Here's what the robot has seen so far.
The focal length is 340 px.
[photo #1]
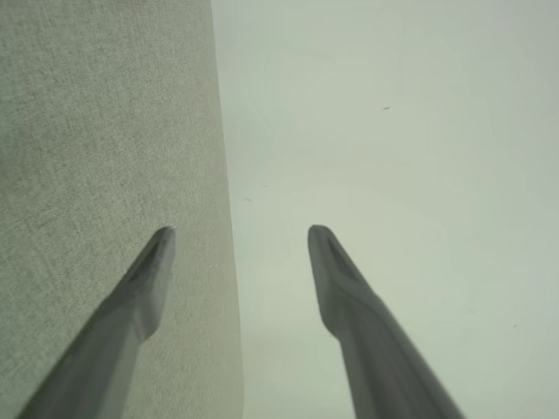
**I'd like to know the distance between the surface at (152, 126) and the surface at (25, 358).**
~15.8cm

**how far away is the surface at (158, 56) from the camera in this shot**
~23.6cm

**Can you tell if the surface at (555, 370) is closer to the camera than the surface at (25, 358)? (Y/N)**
N

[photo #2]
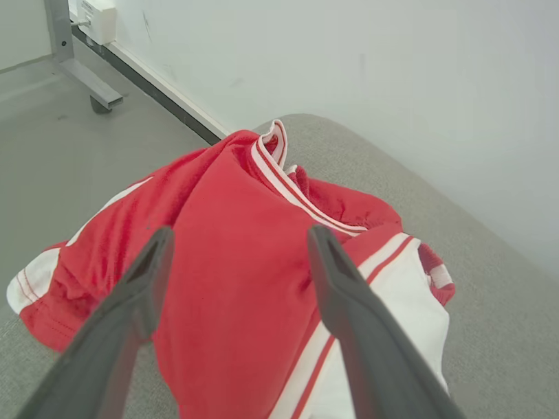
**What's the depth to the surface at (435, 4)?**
~47.5cm

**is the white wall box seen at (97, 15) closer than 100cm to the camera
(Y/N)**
Y

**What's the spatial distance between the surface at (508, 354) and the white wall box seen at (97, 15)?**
~93.2cm

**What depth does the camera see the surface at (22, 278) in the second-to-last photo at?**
~12.1cm

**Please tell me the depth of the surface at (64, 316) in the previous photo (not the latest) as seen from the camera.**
~14.3cm

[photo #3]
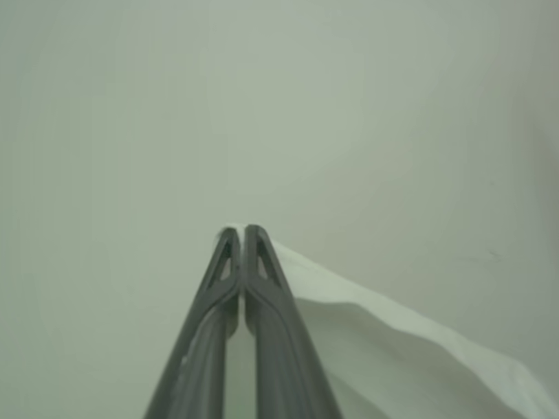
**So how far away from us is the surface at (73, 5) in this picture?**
~40.5cm

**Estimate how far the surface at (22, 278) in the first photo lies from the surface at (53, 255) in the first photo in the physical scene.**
~1.7cm

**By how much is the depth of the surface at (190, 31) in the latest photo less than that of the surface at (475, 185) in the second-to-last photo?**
9.4cm

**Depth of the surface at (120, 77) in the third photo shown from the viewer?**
~42.0cm

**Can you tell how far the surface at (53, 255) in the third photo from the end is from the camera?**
~13.6cm

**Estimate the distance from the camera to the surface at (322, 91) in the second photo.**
~60.0cm

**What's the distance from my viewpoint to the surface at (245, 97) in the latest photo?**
~50.5cm

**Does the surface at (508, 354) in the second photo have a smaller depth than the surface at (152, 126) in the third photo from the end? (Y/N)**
N

